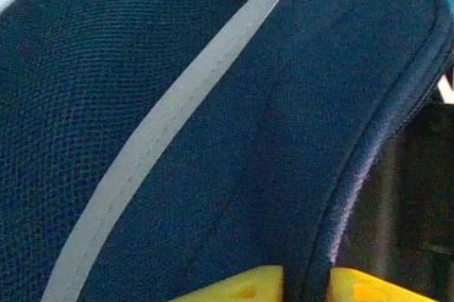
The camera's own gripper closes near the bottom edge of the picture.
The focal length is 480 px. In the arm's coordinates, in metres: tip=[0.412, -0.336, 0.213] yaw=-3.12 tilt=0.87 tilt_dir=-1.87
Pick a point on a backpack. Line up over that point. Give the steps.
Backpack: at (76, 137)
Spot straight below the gripper: (304, 294)
Gap right in the image ~ -0.054 m
Gap up in the image ~ 0.047 m
Image right, in the arm's axes = (cos(yaw), sin(yaw)) = (cos(-3.12), sin(-3.12)) = (-1.000, -0.022)
Image up, in the arm's axes = (-sin(yaw), cos(yaw)) = (0.022, -1.000)
Move = gap right * image right + gap up * image up = -0.054 * (-1.000, -0.022) + 0.047 * (0.022, -1.000) = (0.055, -0.046) m
Goal = tip + move = (0.412, -0.336) + (0.055, -0.046) = (0.467, -0.382) m
Distance to move = sqrt(0.055**2 + (-0.046)**2) = 0.072 m
Lined up already (within 0.02 m)? 0.072 >= 0.02, so no
